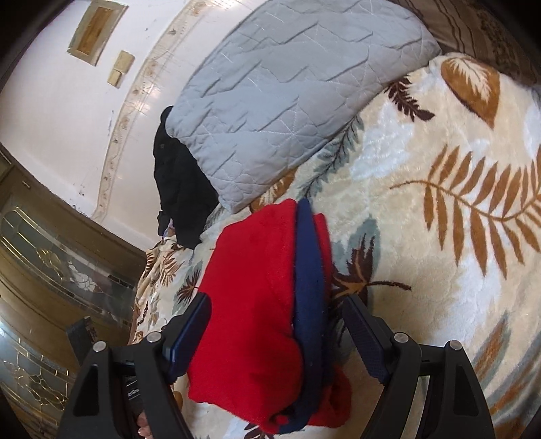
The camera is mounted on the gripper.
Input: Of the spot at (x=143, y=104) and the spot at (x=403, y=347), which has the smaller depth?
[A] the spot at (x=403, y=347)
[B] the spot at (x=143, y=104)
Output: [A]
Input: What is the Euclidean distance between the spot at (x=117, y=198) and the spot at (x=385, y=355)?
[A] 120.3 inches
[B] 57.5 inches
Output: [B]
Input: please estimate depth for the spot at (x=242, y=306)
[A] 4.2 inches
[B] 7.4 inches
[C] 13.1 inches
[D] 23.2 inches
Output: [B]
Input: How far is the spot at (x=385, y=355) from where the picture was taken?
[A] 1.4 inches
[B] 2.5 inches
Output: [B]
